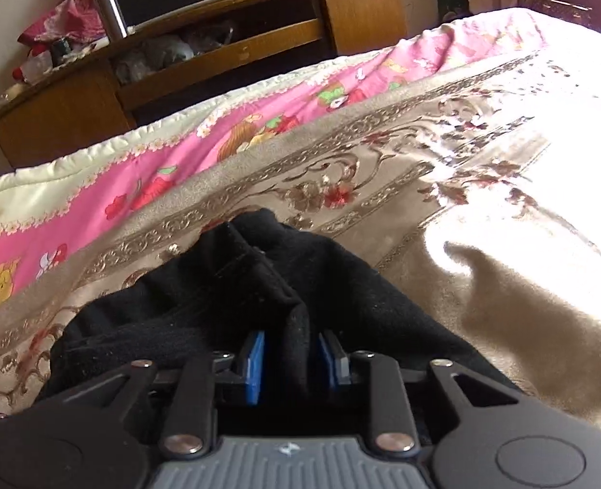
Input: Work out how far the spot at pixel x=84, y=481 is from the camera's viewpoint. Reply in plain English.
Output: It's 1.6 inches away.
Input: Need depth of the spot at pixel x=379, y=302 from the camera. Reply in plain English.
Output: About 5.4 inches from the camera.
Input: Estimate how far the spot at pixel x=504, y=338 lies from the spot at pixel x=55, y=50 in the physical scene. Reply in plain English.
Output: They're about 47.0 inches apart.
Input: Please estimate how far the spot at pixel x=379, y=302 lies from the spot at pixel x=84, y=481. Reply in plain English.
Output: It comes to 4.7 inches.
Input: Which is closer to the camera if you compare the spot at pixel x=367, y=146 and the spot at pixel x=504, y=338? Reply in plain English.
Output: Going with the spot at pixel x=504, y=338.
